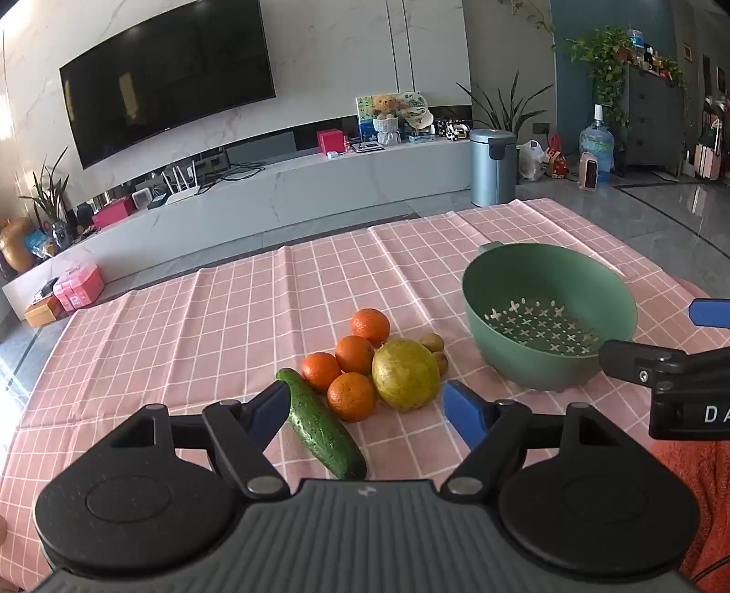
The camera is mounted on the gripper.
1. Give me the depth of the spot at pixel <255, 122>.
roughly 162.7 centimetres
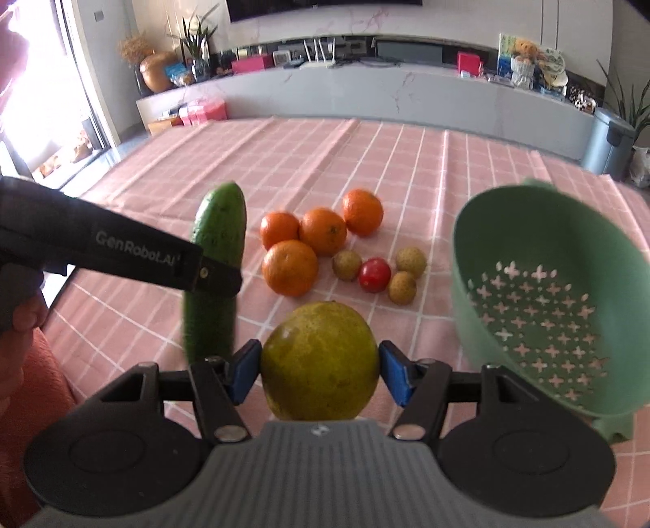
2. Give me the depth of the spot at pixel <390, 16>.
roughly 124.6 centimetres
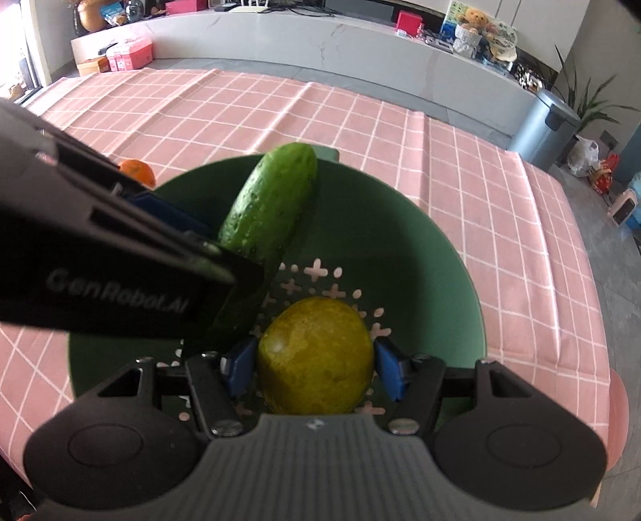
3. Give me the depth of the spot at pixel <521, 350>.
roughly 20.8 centimetres
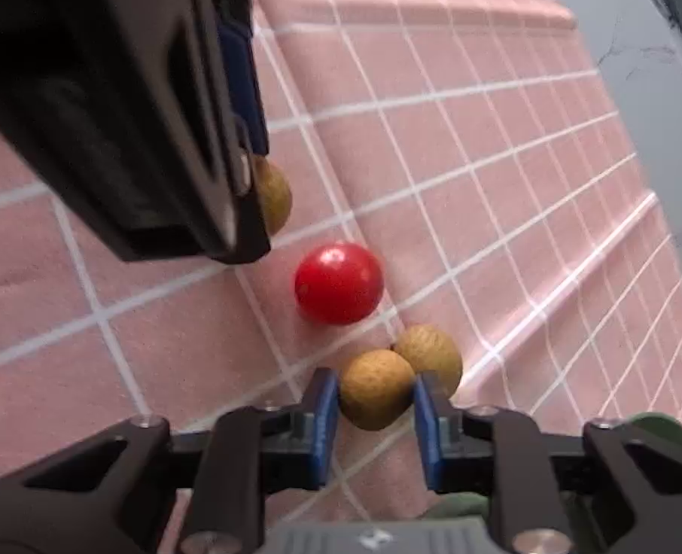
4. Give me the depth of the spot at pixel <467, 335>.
roughly 23.3 centimetres
